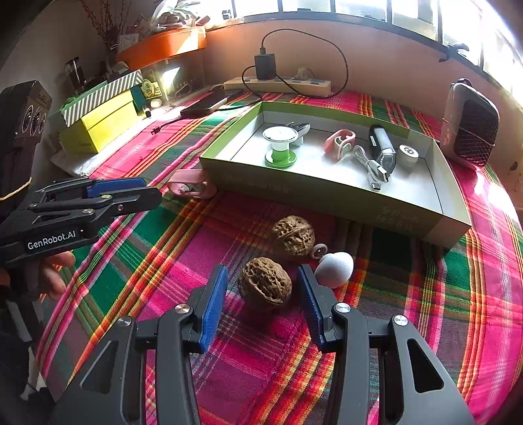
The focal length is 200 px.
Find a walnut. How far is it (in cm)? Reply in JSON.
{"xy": [264, 284], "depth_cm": 10.0}
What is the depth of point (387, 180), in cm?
15.7
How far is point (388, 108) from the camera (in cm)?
32.4
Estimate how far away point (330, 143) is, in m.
0.200
